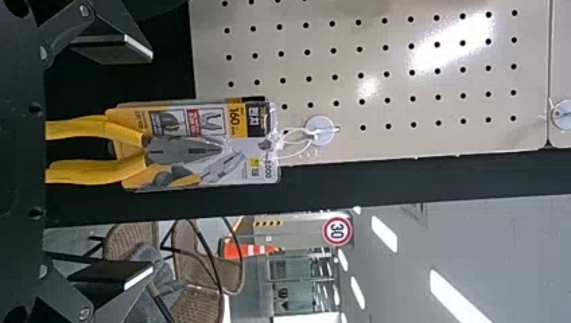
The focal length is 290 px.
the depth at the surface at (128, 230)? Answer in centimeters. 136.9 cm
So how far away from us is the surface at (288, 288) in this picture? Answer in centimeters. 575.0 cm
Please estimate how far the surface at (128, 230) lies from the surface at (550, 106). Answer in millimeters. 1533 mm
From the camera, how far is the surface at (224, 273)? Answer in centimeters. 186.3 cm
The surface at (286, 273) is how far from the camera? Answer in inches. 226.5 in
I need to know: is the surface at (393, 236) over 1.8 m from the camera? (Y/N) Y
